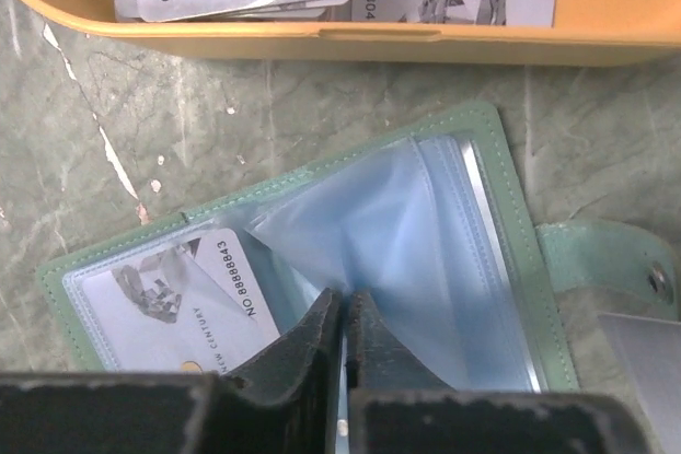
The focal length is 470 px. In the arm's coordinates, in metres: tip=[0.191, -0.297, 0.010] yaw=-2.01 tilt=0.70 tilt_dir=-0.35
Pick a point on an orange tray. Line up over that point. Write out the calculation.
Orange tray: pixel (631, 20)
Where the gripper would land: (350, 292)
Offset right in the picture ≈ 0.076 m
Offset up in the picture ≈ 0.081 m
Picture right, in the arm's axes = (cos(yaw), sin(yaw)) = (cos(-2.01), sin(-2.01)) = (-0.425, -0.905)
Picture up, in the arm's axes = (-sin(yaw), cos(yaw)) = (0.905, -0.425)
Move = offset right * picture right + offset up * picture up = 0.076 * (-0.425, -0.905) + 0.081 * (0.905, -0.425) = (0.041, -0.103) m
Target = tip + move = (0.191, -0.297) + (0.041, -0.103) = (0.232, -0.400) m
Distance to move = sqrt(0.041^2 + (-0.103)^2) = 0.111 m
Already lined up (within 0.02 m)? 0.111 >= 0.02, so no
